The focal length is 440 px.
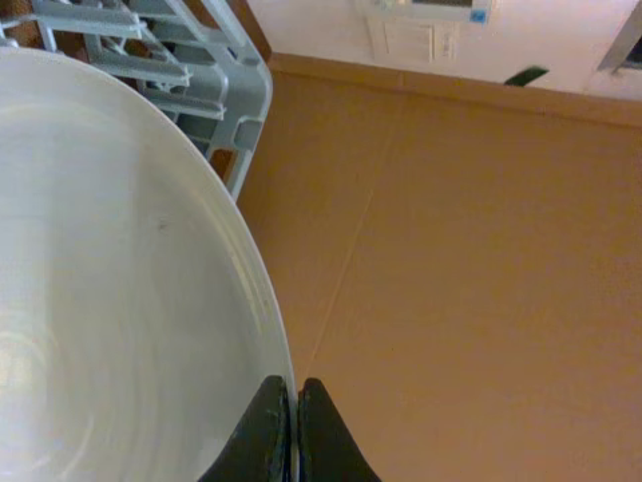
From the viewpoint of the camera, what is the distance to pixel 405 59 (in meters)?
0.494

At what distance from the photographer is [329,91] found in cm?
53.4

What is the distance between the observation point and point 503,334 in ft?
1.393

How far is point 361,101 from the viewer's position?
52.6 cm

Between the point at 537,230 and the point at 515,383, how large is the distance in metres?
0.152

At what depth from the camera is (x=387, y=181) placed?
49.0 centimetres

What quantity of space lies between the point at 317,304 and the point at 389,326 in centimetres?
7.4

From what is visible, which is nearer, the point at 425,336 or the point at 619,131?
the point at 425,336

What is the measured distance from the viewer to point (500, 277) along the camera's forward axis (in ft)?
1.451

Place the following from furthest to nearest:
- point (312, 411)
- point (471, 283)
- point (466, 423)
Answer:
point (471, 283) > point (466, 423) > point (312, 411)

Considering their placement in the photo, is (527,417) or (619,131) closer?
(527,417)

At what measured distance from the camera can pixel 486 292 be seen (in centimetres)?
43.8

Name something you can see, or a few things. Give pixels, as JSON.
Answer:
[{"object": "pale grey-green plate", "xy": [36, 268]}]

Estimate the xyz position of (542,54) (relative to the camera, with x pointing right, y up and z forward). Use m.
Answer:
(0.213, 0.181, 0.436)

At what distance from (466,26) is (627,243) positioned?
0.858 feet

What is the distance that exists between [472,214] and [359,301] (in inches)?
5.94

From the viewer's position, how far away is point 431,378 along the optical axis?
0.412 metres

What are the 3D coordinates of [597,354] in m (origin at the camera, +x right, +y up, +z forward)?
(0.250, -0.103, 0.413)
